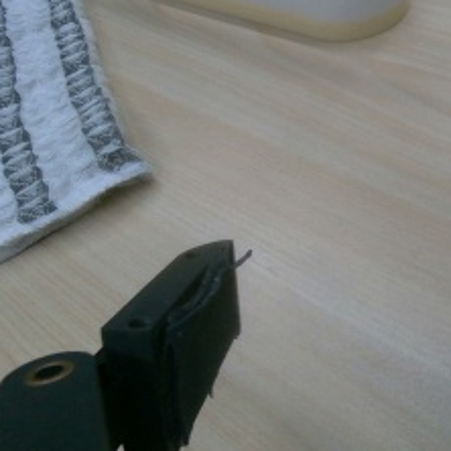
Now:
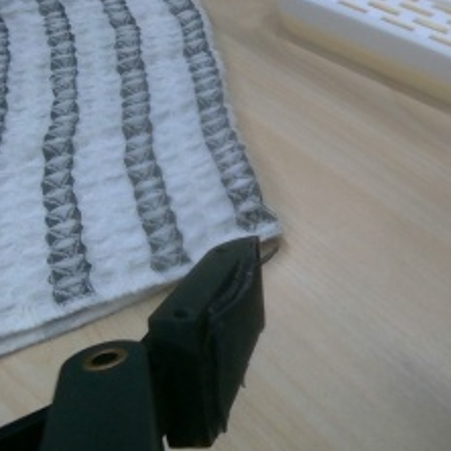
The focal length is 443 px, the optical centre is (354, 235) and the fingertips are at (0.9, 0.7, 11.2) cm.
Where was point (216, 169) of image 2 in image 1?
[80, 122]
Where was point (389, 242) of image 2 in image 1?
[255, 167]
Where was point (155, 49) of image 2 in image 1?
[21, 25]
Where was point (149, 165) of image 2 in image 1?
[16, 131]
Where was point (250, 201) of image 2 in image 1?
[112, 144]
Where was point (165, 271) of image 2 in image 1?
[33, 221]
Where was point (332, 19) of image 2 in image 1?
out of view
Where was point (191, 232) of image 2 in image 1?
[57, 182]
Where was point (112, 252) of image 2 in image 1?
out of view
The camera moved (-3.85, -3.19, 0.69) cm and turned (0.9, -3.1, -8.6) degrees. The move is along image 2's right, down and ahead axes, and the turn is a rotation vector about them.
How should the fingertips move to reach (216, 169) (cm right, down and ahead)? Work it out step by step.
In image 1: (80, 122)
Lens distortion: small
Corrected for the turn = (80, 122) rotated by (-0.9, 3.1, 8.6) degrees = (132, 96)
Parallax in x = 132 − 216 = -84 px
Pixels from centre = 132 − 354 = -222 px
Depth = (focal length × move right − pixels from centre × move ahead) ÷ parallax = (443 × (-3.85) − (-222) × 0.69) ÷ (-84) = (-1705.55 − (-153.18)) ÷ (-84) = -1552.37 ÷ (-84) = 18.5 cm
Right of the camera = (x − centre x) × depth ÷ focal length = (216 − 354) × 18.5 ÷ 443 = -5.8 cm
Down from the camera = (y − centre y) × depth ÷ focal length = (169 − 235) × 18.5 ÷ 443 = -2.8 cm
From the fingertips = (right, down, depth) − fingertips = (-5.8, -2.8, 18.5) − (0.9, 0.7, 11.2) = (-6.7, -3.5, 7.3) cm
Between the fingers? no
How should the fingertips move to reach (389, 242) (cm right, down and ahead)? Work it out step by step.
In image 1: (255, 167)
Lens distortion: small
Corrected for the turn = (255, 167) rotated by (-0.9, 3.1, 8.6) degrees = (291, 163)
Parallax in x = 291 − 389 = -98 px
Pixels from centre = 291 − 354 = -63 px
Depth = (focal length × move right − pixels from centre × move ahead) ÷ parallax = (443 × (-3.85) − (-63) × 0.69) ÷ (-98) = (-1705.55 − (-43.47)) ÷ (-98) = -1662.08 ÷ (-98) = 17.0 cm
Right of the camera = (x − centre x) × depth ÷ focal length = (389 − 354) × 17.0 ÷ 443 = 1.3 cm
Down from the camera = (y − centre y) × depth ÷ focal length = (242 − 235) × 17.0 ÷ 443 = 0.3 cm
From the fingertips = (right, down, depth) − fingertips = (1.3, 0.3, 17.0) − (0.9, 0.7, 11.2) = (0.4, -0.4, 5.8) cm
Between the fingers? no
